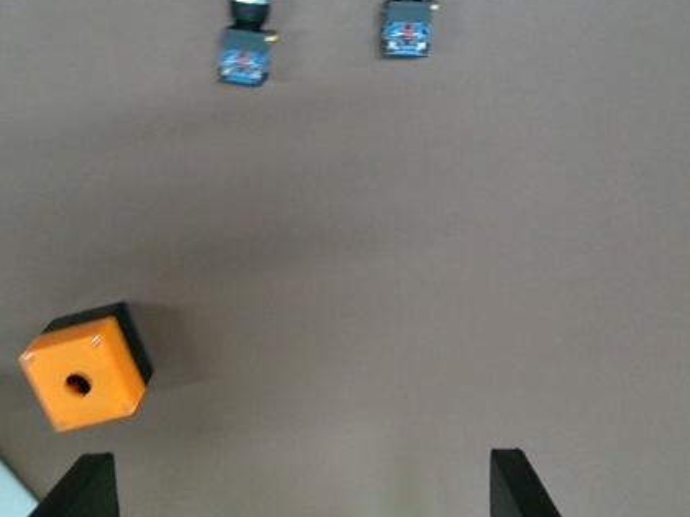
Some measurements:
Depth-wise, of the spot at column 534, row 279 and the spot at column 142, row 15, the nearer is the spot at column 142, row 15.
The picture puts the spot at column 262, row 183 at a depth of 531 mm.
The picture puts the spot at column 298, row 137 at a depth of 517 mm.
